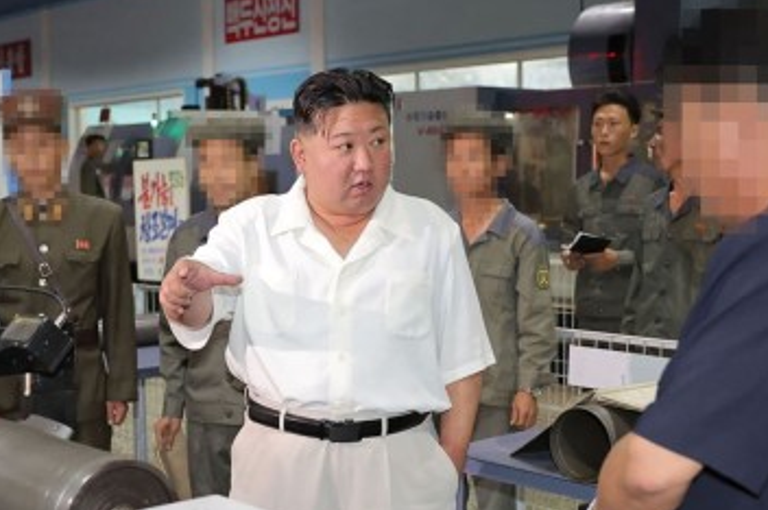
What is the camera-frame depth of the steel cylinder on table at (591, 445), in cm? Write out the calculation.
Edges: (606, 403), (560, 473)
True span across the view ≈ 18.5 cm
Span in pixels = √((606 - 560)² + (473 - 403)²) = 84 px
Focal length ≈ 1170 px
Distance = focal length · true span / span in pixels = 1170 · 18.5 / 84 = 257.7 cm
